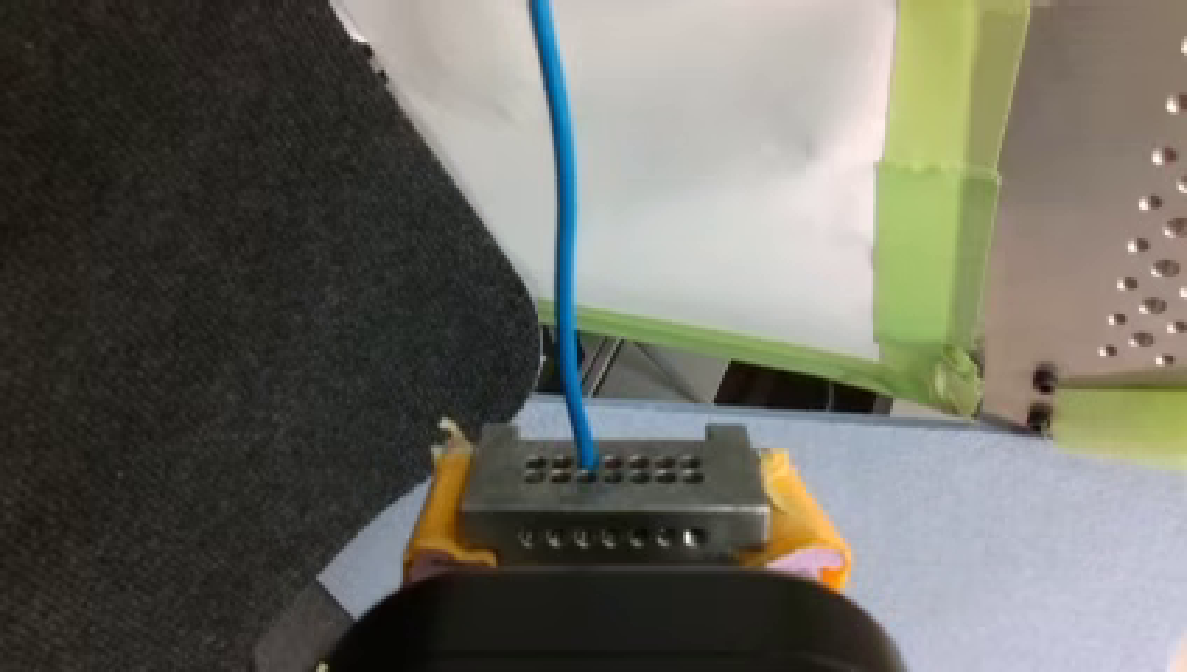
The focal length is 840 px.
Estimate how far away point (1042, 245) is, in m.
0.319
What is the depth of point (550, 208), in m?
0.438
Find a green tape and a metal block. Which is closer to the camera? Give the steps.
Green tape: pixel (1118, 424), depth ≈ 36.5 cm
Metal block: pixel (670, 508), depth ≈ 11.0 cm
Comparison: 11.0 < 36.5
Answer: metal block
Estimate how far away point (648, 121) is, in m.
0.360
